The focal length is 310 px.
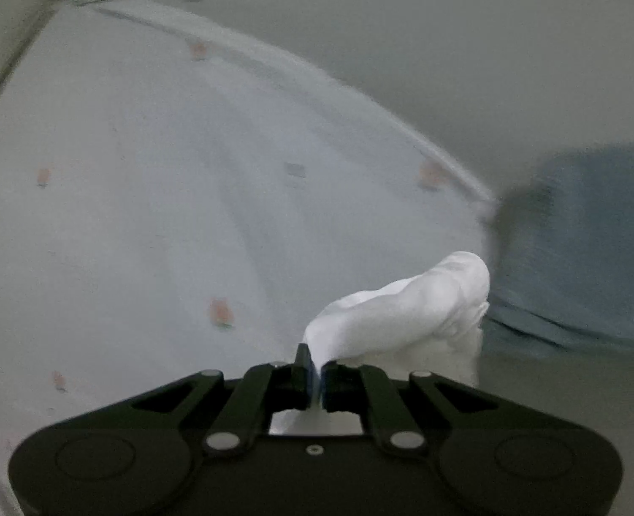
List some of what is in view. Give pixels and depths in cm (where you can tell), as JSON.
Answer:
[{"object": "grey worktop", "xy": [564, 381], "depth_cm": 26.7}, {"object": "blue garment", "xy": [585, 242]}]

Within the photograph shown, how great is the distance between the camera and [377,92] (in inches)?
21.13

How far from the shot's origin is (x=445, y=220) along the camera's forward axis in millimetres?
599

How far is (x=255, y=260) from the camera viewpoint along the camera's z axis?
577 millimetres

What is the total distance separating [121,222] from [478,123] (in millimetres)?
712

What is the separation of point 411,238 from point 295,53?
1.470 ft

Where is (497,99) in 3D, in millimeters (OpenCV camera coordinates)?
(292, -259, 397)

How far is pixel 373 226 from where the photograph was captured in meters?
0.595

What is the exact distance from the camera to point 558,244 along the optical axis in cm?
34.7

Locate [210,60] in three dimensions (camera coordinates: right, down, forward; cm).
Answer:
(-22.8, -42.7, 54.6)

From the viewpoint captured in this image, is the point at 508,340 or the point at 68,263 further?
the point at 68,263

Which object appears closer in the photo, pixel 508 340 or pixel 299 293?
pixel 508 340

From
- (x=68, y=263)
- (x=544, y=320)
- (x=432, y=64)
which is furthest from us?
(x=68, y=263)

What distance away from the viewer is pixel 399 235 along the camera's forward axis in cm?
59.8

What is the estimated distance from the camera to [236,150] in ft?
1.832

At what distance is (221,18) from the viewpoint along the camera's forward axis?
496mm

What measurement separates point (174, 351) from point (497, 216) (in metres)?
0.748

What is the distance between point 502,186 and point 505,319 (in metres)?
0.375
